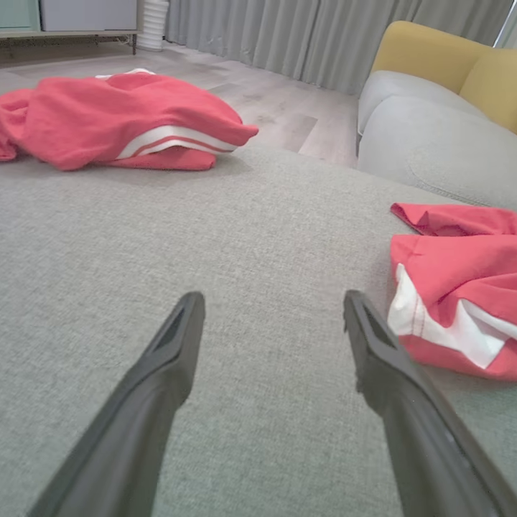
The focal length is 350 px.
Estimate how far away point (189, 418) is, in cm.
15.5
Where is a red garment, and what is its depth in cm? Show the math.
Location: (139, 120)
Edges: (102, 79), (102, 164)
Size in pixels = 164 - 79 = 85 px
Actual size ≈ 6.9 cm
Depth = focal length × actual size / size in pixels = 350 × 6.9 / 85 = 28.4 cm
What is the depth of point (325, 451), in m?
0.16
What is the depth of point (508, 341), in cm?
20.4
